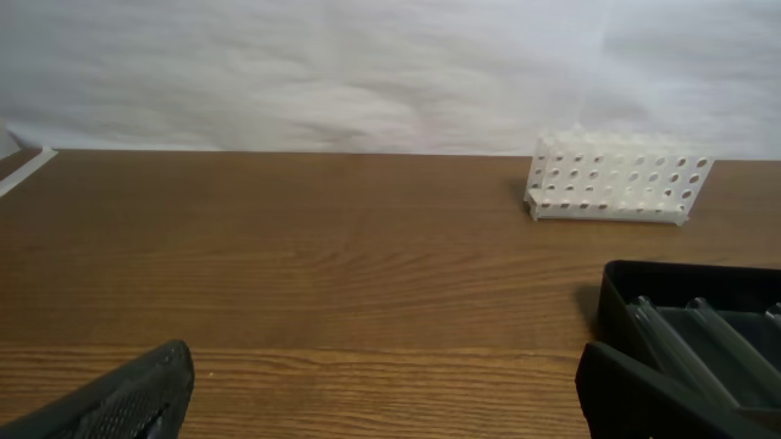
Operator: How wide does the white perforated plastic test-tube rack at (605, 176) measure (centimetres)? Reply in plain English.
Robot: Measured across, the white perforated plastic test-tube rack at (605, 176) comes to 9.9 centimetres.
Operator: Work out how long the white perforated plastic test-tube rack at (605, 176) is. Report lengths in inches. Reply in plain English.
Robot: Judging from the image, the white perforated plastic test-tube rack at (605, 176) is about 7.4 inches long.
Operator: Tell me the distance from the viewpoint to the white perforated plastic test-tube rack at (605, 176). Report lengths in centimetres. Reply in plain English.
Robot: Relative to the camera, the white perforated plastic test-tube rack at (605, 176) sits at a depth of 44.3 centimetres.
